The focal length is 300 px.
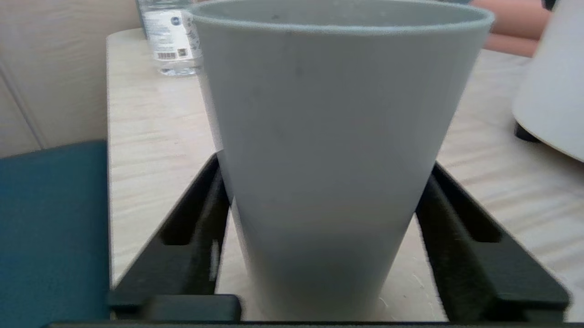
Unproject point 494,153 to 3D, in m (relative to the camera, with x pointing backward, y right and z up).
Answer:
(-0.239, 0.165, 0.012)

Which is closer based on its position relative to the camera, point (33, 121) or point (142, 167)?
point (142, 167)

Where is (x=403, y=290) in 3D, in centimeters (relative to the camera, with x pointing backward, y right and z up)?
(-13.4, 5.1, -5.6)

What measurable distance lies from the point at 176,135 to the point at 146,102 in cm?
11.9

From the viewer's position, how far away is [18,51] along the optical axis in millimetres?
736

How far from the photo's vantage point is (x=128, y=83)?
0.42 m

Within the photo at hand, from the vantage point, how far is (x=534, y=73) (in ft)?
0.78

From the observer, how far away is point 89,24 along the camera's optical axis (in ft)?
2.55

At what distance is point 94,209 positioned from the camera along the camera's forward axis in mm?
635

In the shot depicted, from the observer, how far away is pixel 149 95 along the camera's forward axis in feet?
1.24

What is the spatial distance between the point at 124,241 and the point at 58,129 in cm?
91.8

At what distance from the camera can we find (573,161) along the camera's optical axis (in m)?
0.23

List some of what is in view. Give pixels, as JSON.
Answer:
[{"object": "cup", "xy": [328, 137]}]

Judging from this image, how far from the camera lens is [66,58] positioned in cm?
78.7

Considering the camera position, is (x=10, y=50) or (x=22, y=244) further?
(x=10, y=50)

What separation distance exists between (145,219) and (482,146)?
26.8 cm

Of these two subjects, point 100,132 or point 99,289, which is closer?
point 99,289

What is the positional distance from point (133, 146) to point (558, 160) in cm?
35.1
